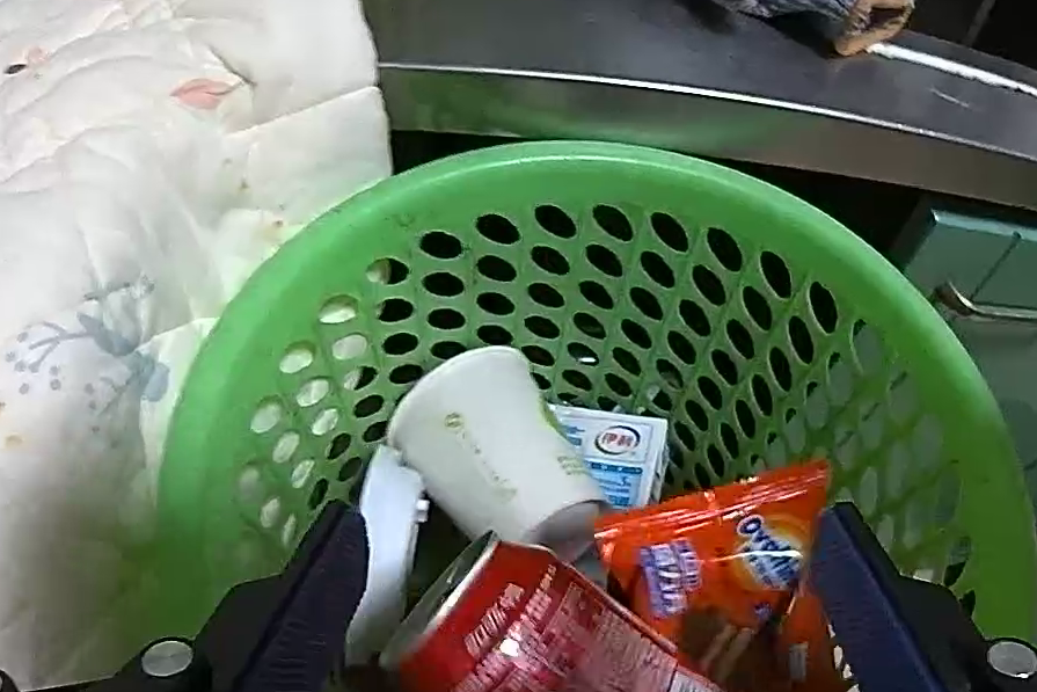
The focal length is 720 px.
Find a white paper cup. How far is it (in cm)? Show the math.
Location: (494, 435)
Edge pixels: (427, 492), (556, 418)
Span in the image = sqrt((556 - 427)**2 + (492 - 418)**2) = 149 px
Physical span ~ 6.1 cm
Distance = focal length * physical span / span in the image = 720 * 6.1 / 149 = 29.5 cm
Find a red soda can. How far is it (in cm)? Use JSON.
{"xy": [585, 677], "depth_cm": 17.1}
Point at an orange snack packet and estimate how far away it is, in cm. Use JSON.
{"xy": [735, 563], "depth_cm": 22.5}
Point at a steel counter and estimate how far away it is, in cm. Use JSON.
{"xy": [701, 87], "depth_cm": 26.0}
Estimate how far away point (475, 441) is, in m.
0.28
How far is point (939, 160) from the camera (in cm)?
28.8
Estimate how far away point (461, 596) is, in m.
0.17
